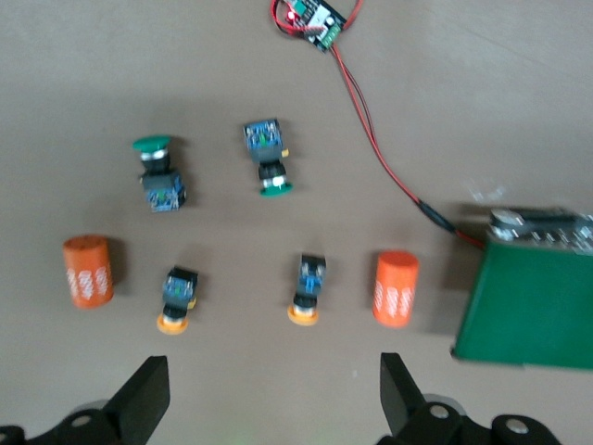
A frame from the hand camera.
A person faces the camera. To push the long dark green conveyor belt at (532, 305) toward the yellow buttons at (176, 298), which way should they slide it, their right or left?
right
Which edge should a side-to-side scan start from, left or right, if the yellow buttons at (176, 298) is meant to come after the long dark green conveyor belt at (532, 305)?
right
